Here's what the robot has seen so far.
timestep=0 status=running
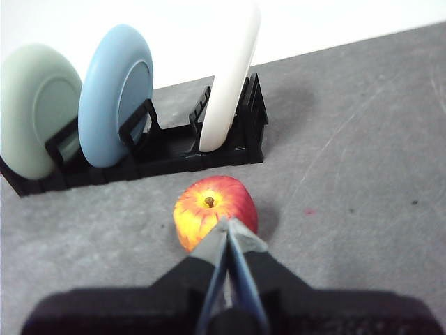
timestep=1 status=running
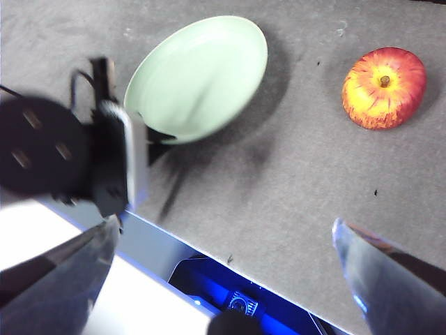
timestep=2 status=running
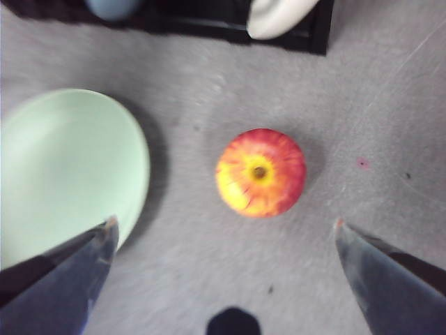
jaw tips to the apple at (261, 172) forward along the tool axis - 98 millimeters.
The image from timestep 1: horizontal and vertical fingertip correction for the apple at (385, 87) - Right: 137 millimeters, up: 37 millimeters.
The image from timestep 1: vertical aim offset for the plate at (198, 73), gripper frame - Up: 36 millimeters.
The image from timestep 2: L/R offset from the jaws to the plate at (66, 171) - Left: 170 millimeters.
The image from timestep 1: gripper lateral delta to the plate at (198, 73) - Left: 39 millimeters.
